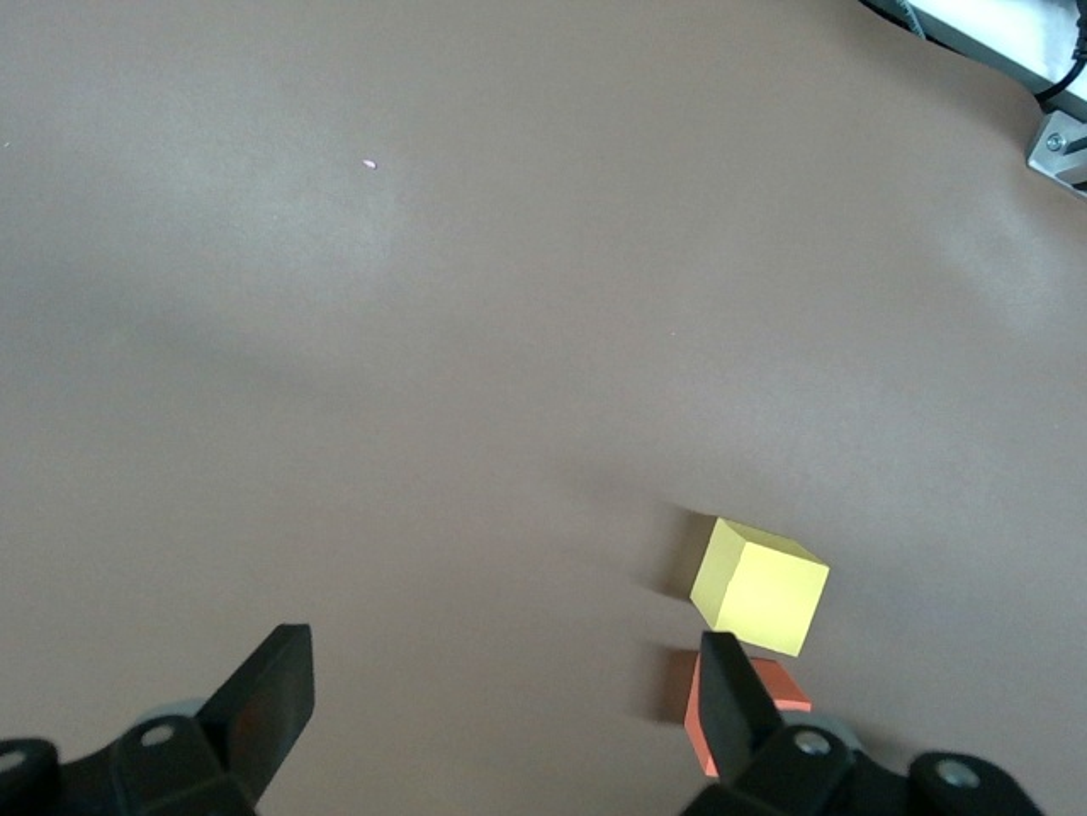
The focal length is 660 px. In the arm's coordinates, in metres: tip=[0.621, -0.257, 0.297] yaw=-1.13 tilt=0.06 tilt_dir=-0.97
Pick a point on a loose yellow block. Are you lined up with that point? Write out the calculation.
Loose yellow block: at (761, 589)
Going straight down, the gripper lands at: (511, 470)
Offset right in the picture ≈ 0.159 m
Offset up in the picture ≈ -0.072 m
Picture right, in the arm's axes = (cos(yaw), sin(yaw)) = (cos(-1.13), sin(-1.13)) = (0.427, -0.904)
Picture up, in the arm's axes = (-sin(yaw), cos(yaw)) = (0.904, 0.427)
Move = offset right × picture right + offset up × picture up = 0.159 × (0.427, -0.904) + (-0.072) × (0.904, 0.427) = (0.003, -0.174) m
Target = tip + move = (0.621, -0.257) + (0.003, -0.174) = (0.624, -0.431) m
Length of the move = √(0.003² + (-0.174)²) = 0.174 m
Lined up (within 0.02 m)? 0.174 ≥ 0.02, so no
